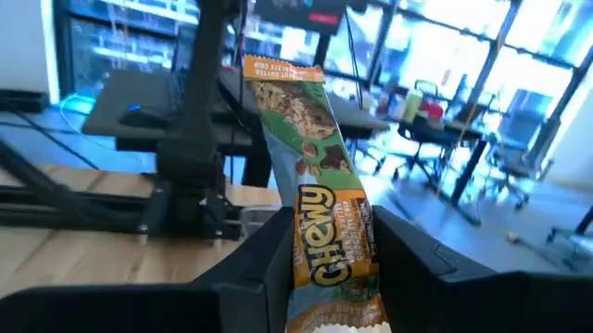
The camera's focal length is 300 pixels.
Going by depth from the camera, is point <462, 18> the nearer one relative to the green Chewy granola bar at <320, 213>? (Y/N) N
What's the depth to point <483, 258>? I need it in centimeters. 228.1 centimeters
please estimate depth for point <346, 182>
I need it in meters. 0.107 meters
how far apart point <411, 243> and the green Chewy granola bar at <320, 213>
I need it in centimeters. 3.3 centimeters
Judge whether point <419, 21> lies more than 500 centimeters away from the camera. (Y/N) N
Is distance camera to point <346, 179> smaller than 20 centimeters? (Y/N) Y
